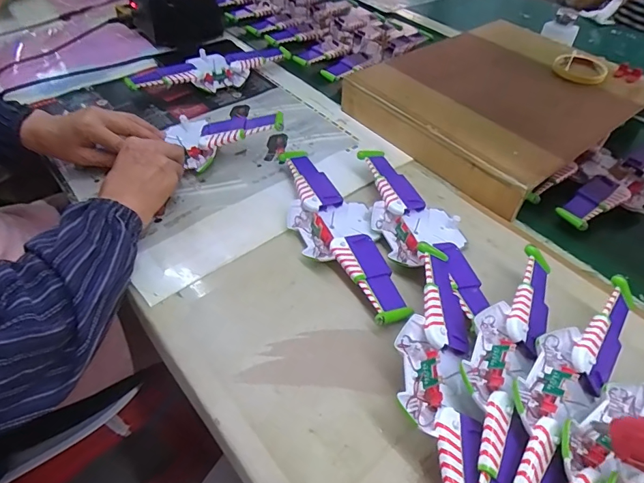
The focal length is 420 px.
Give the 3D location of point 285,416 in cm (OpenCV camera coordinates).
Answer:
(-3.3, 15.9, 38.7)

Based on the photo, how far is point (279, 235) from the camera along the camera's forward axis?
0.538 metres

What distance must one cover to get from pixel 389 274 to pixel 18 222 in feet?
1.814

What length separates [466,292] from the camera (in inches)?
17.69

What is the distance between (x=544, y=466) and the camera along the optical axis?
0.996 feet

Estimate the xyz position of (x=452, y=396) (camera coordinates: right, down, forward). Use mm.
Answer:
(117, 137, 370)

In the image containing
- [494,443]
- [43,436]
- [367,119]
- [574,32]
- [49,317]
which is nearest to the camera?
[494,443]

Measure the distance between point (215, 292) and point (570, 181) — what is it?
527 mm

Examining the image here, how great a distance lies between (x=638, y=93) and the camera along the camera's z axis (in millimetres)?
681

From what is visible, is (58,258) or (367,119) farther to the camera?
(367,119)

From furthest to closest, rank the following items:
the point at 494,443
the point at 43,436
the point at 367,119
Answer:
the point at 367,119, the point at 43,436, the point at 494,443

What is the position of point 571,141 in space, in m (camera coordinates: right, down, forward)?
(0.353, -0.141, 0.581)

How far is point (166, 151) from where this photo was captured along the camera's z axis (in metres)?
0.560

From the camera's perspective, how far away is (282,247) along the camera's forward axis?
1.714ft

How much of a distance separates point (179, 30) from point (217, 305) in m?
0.697

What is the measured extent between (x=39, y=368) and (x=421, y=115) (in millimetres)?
546

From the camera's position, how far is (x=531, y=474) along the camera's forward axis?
0.299m

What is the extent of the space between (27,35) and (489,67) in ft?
3.797

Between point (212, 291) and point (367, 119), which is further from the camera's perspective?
point (367, 119)

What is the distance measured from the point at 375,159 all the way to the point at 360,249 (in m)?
0.156

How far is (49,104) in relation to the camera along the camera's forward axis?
0.750 meters

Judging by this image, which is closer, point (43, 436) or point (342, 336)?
point (342, 336)

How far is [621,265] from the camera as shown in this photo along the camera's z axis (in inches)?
23.82
